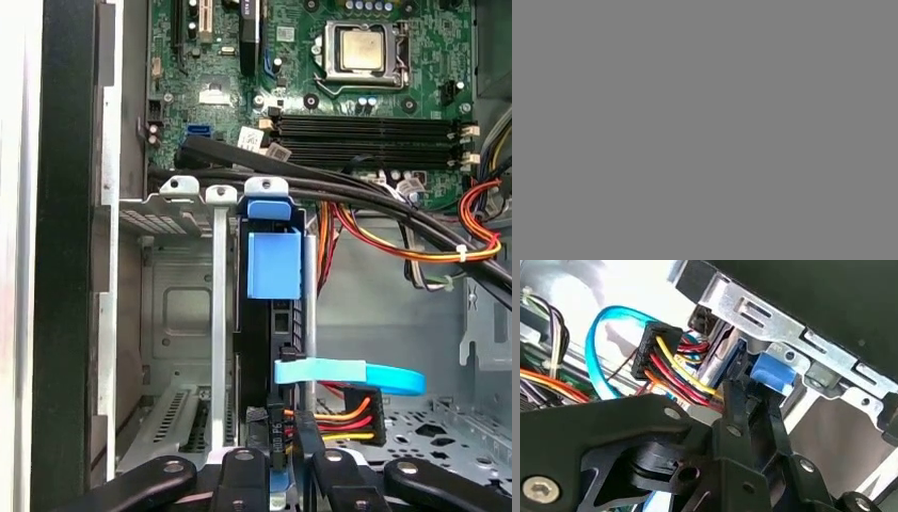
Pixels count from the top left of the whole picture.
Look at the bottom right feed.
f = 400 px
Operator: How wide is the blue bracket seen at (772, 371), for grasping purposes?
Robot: Just about 1.1 centimetres.
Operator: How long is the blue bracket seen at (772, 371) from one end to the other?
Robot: Roughly 1.7 centimetres at its longest.
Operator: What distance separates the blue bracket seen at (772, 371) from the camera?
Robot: Depth: 15.0 centimetres.
